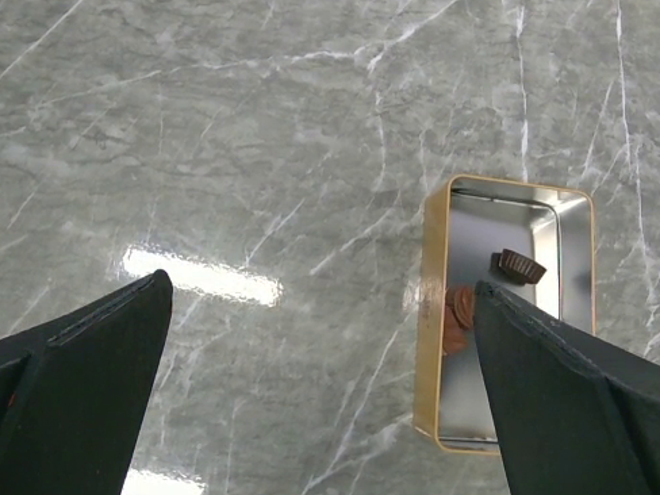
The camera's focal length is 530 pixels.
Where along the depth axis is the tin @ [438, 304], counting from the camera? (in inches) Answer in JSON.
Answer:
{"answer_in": 14.8}
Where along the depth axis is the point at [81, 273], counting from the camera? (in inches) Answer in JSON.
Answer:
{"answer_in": 14.9}
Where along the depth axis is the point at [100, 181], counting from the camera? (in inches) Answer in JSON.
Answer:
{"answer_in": 15.4}
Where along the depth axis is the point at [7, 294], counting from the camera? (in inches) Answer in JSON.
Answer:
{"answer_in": 14.6}
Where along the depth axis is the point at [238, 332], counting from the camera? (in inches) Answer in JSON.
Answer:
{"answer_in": 15.3}
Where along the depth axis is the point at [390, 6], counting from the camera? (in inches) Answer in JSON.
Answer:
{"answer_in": 17.6}
